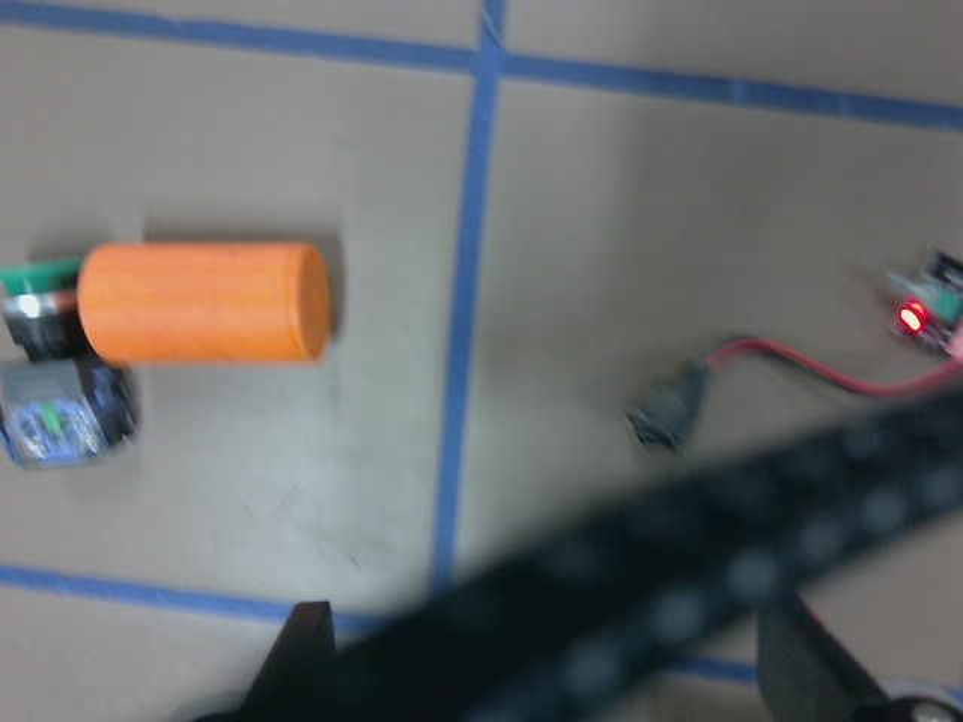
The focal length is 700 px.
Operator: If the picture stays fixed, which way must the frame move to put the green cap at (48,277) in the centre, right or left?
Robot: left
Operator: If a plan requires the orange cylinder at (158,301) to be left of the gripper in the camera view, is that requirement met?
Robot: yes
